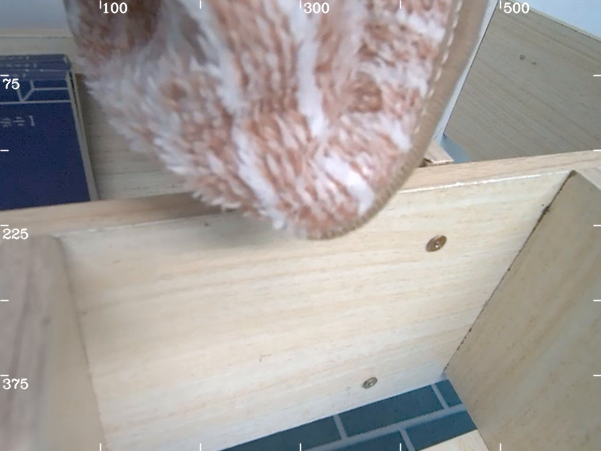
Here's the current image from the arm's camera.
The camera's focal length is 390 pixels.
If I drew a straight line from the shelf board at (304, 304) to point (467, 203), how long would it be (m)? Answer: 0.073 m
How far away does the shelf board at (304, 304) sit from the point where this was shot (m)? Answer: 0.161 m
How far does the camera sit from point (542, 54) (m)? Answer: 0.350 m
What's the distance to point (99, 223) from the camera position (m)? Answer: 0.101 m
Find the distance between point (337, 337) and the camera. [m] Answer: 0.185 m
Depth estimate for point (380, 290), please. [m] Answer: 0.172 m
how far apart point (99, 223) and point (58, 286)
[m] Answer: 0.017 m
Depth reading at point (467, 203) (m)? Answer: 0.152 m
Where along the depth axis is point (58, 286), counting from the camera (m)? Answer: 0.094 m
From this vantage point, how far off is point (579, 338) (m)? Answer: 0.166 m
